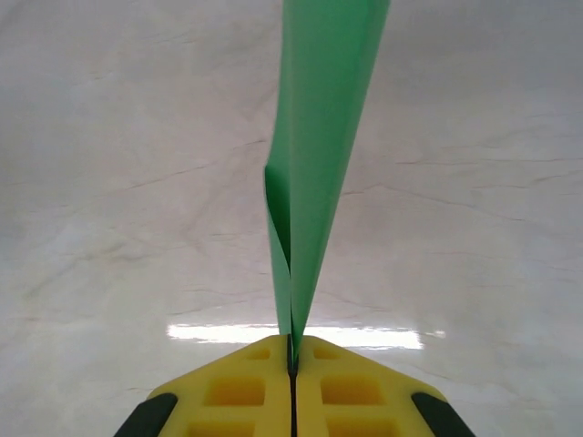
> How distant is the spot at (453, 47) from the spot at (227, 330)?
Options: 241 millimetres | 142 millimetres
241 millimetres
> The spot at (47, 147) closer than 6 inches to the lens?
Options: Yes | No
No
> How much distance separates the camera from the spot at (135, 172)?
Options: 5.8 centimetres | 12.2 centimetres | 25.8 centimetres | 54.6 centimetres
25.8 centimetres
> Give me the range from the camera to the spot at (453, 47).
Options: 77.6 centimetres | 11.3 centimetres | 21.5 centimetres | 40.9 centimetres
21.5 centimetres
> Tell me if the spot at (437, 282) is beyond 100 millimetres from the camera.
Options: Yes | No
Yes
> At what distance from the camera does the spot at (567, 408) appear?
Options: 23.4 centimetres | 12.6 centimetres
23.4 centimetres
